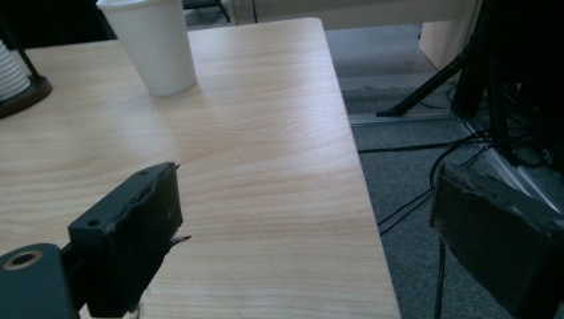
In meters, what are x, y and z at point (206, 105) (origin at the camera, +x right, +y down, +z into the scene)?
(-0.071, -0.051, 0.276)

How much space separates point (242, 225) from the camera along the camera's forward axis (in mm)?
162

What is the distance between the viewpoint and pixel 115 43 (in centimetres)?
49.3

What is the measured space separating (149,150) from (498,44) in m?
1.32

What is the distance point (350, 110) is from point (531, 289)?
1466mm

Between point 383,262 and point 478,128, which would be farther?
point 478,128

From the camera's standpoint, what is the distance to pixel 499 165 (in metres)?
1.05

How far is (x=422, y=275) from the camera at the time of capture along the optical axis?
0.80m

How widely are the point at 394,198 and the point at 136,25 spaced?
96.7 cm

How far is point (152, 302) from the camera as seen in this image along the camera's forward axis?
5.22 inches

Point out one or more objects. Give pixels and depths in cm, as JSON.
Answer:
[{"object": "single cup", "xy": [156, 44], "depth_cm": 26.5}]

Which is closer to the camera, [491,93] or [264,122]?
[264,122]

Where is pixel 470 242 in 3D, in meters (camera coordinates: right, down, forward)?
(0.051, 0.022, 0.077)

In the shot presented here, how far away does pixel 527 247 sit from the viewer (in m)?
0.06

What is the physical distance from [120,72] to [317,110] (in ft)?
0.93

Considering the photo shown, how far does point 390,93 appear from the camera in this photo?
1.56 metres

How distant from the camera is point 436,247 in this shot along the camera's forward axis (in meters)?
0.85

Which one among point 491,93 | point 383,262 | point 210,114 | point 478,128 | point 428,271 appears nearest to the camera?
point 383,262
